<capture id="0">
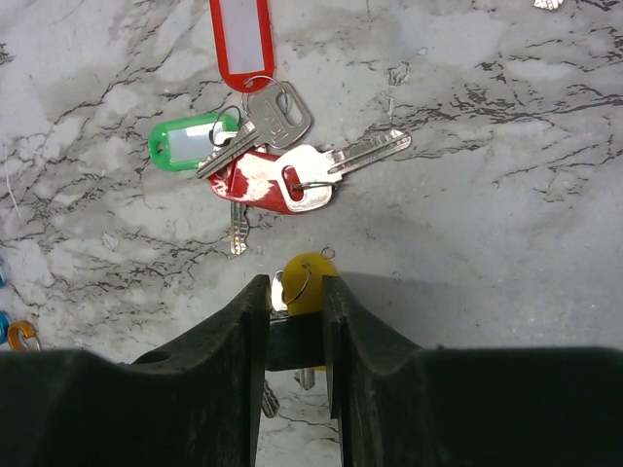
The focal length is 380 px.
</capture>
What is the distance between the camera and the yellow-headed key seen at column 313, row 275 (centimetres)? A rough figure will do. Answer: 15
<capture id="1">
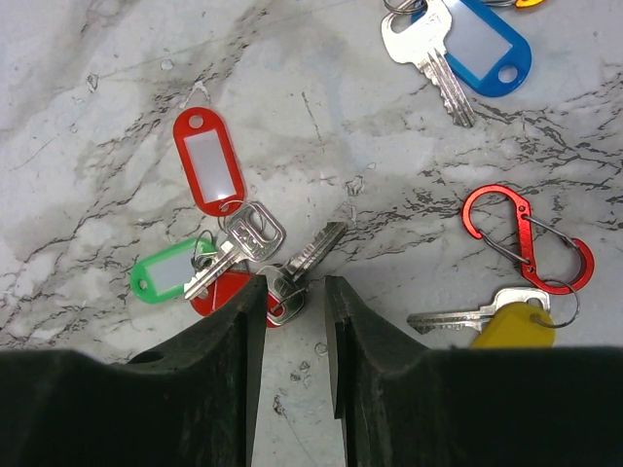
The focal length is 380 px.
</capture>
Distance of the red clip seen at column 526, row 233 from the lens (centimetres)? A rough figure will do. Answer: 14
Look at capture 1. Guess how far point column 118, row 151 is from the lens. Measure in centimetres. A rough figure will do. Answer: 18
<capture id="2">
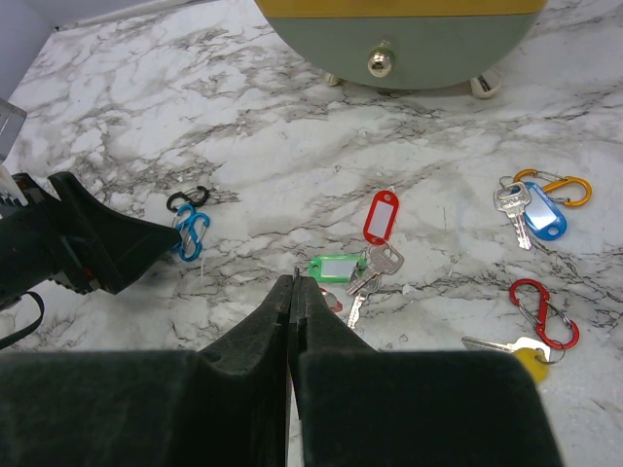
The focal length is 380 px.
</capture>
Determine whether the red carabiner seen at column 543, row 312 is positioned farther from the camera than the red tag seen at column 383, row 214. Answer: No
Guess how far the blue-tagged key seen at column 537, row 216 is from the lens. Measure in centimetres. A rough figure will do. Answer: 28
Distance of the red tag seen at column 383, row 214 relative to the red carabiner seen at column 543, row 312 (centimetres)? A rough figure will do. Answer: 14
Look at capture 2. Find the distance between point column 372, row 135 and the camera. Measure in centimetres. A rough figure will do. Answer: 36
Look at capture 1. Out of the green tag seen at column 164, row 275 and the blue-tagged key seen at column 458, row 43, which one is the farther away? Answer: green tag
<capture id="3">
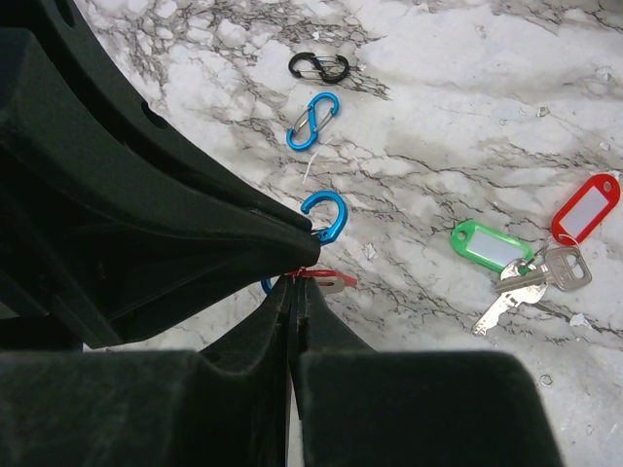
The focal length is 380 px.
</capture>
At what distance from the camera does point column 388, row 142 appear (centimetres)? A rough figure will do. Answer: 27
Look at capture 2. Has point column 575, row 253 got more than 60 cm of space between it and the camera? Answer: No
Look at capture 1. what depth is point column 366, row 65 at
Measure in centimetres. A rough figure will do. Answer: 15
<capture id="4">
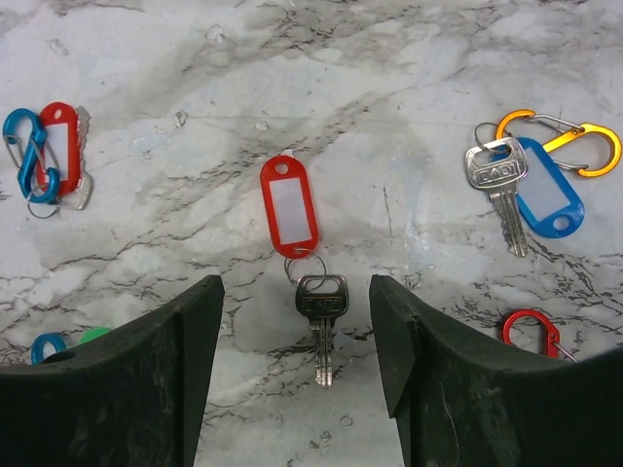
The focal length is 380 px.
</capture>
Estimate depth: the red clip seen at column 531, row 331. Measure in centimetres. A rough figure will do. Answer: 17
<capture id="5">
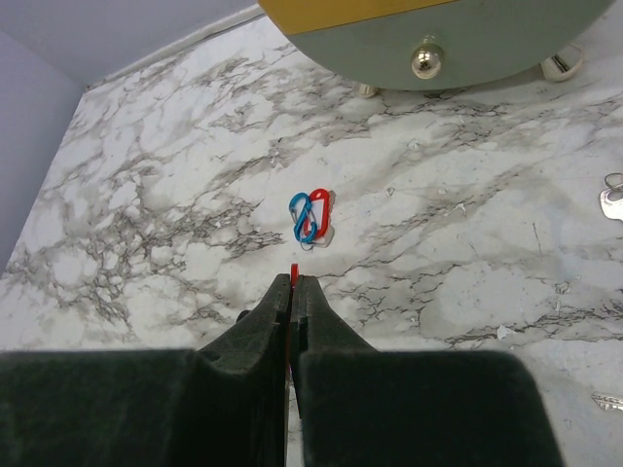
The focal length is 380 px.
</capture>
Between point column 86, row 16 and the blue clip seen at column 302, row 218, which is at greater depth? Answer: point column 86, row 16
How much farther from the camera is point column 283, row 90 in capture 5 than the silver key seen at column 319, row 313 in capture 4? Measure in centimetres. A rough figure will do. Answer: 25
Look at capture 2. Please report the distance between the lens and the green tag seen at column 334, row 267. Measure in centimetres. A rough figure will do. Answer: 32
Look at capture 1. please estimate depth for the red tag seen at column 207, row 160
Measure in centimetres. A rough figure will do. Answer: 17
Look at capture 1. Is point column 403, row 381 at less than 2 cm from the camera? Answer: No
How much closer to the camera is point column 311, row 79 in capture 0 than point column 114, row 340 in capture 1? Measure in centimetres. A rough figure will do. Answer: 5
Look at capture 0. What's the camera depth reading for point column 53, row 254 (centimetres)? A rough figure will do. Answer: 22
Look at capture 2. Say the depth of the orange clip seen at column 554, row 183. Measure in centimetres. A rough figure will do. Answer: 28
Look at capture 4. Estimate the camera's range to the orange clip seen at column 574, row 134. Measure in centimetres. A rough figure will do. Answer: 16
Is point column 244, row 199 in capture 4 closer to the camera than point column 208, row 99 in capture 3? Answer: Yes
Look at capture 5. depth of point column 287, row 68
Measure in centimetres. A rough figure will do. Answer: 44
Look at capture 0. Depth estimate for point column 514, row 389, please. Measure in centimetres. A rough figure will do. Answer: 3
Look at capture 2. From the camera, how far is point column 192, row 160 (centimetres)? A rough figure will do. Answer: 43
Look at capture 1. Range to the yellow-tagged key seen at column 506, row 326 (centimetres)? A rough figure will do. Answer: 15
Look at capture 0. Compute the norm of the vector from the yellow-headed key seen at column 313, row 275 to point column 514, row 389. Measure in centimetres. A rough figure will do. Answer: 12
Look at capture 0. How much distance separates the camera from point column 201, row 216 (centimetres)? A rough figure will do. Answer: 18
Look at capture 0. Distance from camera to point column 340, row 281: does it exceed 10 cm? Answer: Yes
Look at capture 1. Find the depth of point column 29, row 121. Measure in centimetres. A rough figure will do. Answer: 19
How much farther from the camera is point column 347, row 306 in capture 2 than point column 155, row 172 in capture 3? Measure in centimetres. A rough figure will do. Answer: 21
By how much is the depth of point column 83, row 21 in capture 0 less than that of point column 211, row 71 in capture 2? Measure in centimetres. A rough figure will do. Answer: 31
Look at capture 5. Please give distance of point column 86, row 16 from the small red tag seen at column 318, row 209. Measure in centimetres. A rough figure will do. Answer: 57
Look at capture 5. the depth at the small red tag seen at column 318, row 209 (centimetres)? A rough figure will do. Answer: 34
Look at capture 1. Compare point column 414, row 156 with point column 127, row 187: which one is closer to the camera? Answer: point column 414, row 156
